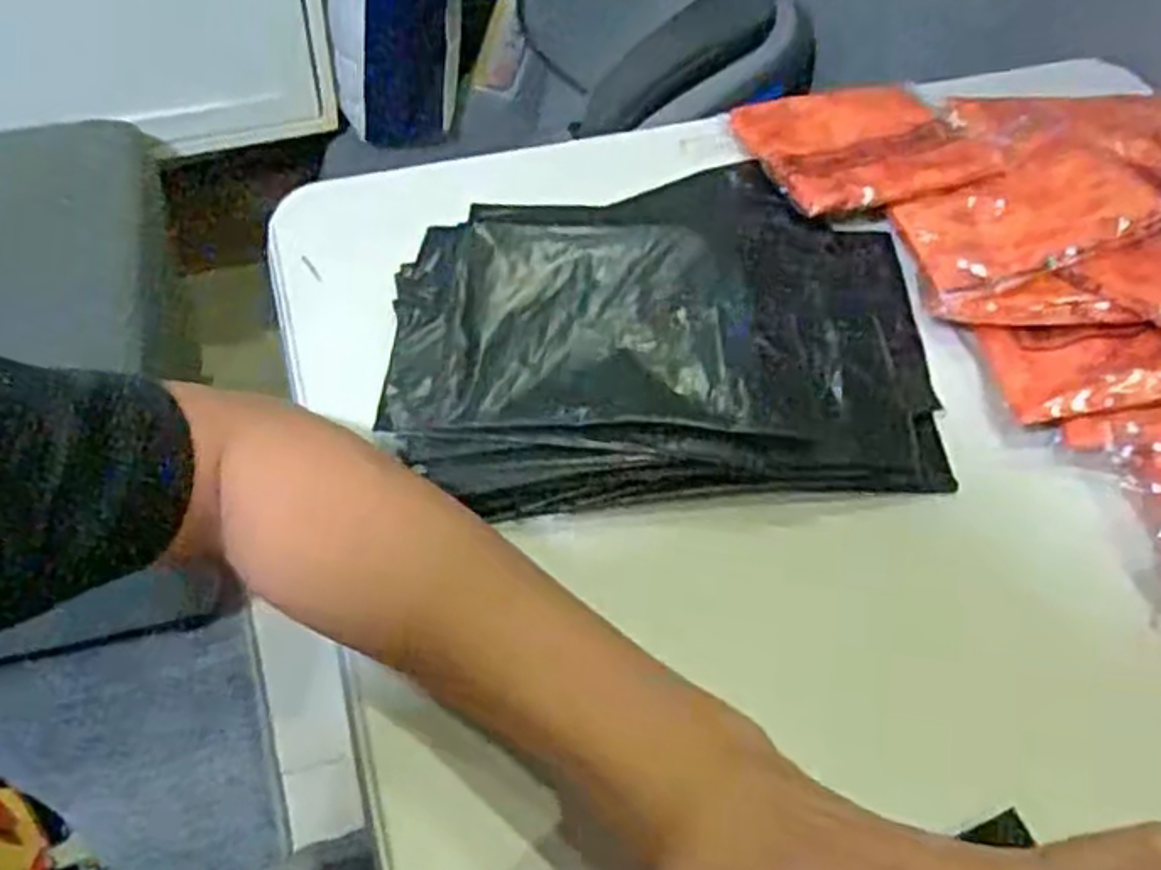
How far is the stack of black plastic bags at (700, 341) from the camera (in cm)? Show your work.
Edges: (377, 403), (929, 366)
True span ≈ 28.9 cm
Span in the image = √((929 − 377)² + (403 − 366)²) = 553 px
Focal length ≈ 990 px
Depth = focal length × true span / span in the image = 990 × 28.9 / 553 = 51.7 cm
